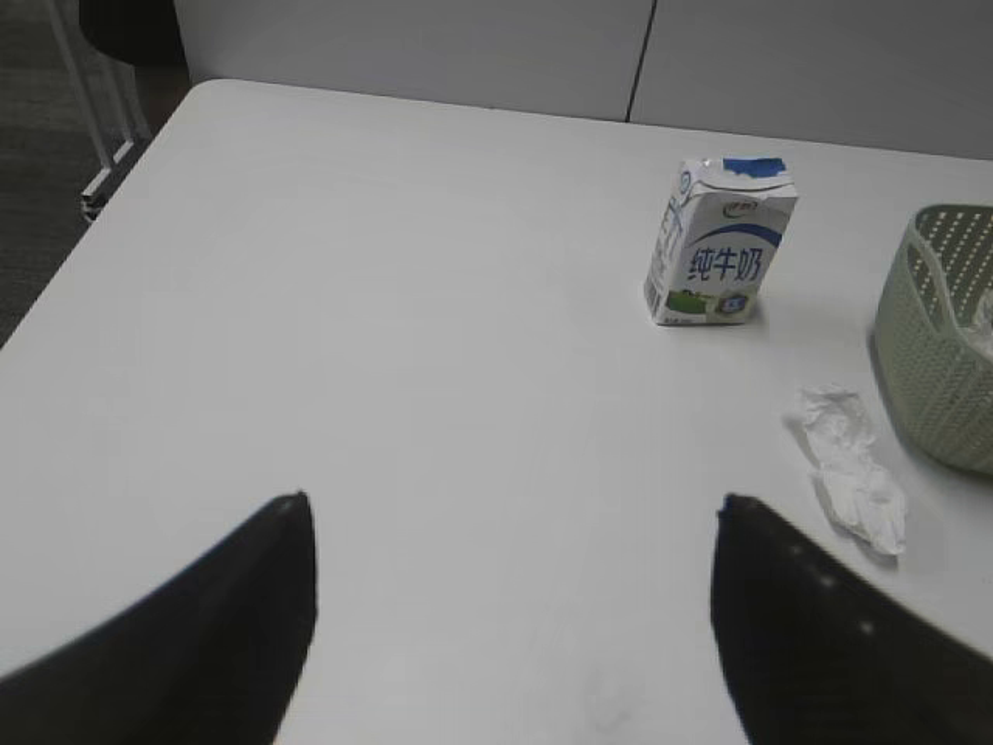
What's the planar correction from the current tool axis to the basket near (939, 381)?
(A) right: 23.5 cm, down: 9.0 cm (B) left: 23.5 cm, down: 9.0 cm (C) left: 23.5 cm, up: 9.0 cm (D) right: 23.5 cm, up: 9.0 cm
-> (A)
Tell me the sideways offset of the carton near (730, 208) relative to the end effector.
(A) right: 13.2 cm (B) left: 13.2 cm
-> (A)
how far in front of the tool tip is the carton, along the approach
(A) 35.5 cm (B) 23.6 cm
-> (A)
